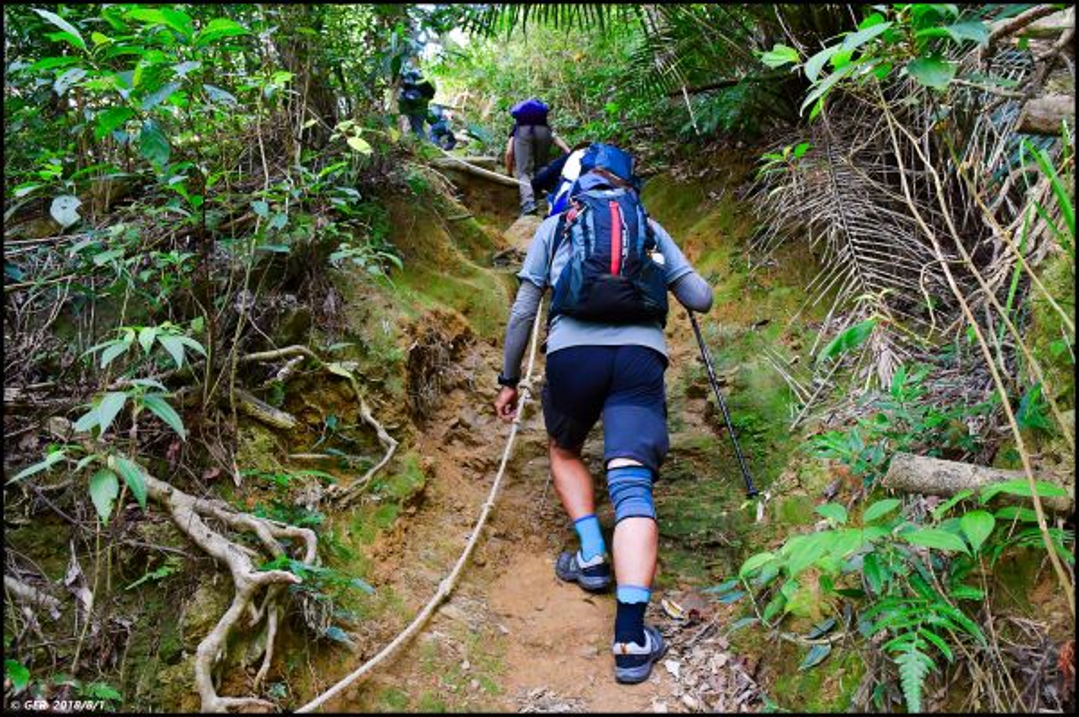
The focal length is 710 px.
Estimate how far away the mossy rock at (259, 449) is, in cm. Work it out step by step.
Edge pixels: (259, 424), (259, 470)
Actual size ≈ 19.5 cm
Size in pixels = 470 - 424 = 46 px
Depth = focal length * actual size / size in pixels = 710 * 19.5 / 46 = 301.0 cm
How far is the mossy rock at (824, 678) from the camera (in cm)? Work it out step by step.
Edge pixels: (768, 676), (862, 676)
Actual size ≈ 28.7 cm
Size in pixels = 862 - 768 = 94 px
Depth = focal length * actual size / size in pixels = 710 * 28.7 / 94 = 216.8 cm
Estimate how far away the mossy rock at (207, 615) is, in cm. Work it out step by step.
Edge pixels: (227, 578), (181, 640)
Actual size ≈ 24.8 cm
Size in pixels = sqrt((227 - 181)^2 + (640 - 578)^2) = 77 px
Depth = focal length * actual size / size in pixels = 710 * 24.8 / 77 = 228.7 cm
